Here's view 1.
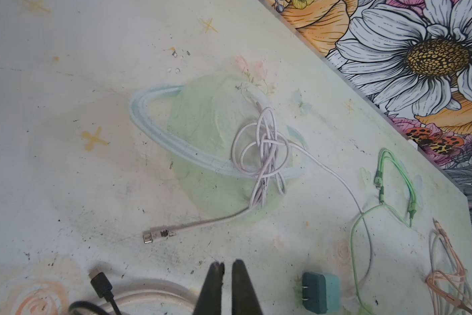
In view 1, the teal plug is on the right.
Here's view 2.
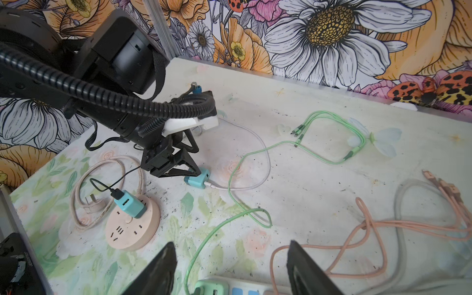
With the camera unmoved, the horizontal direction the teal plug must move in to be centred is right.
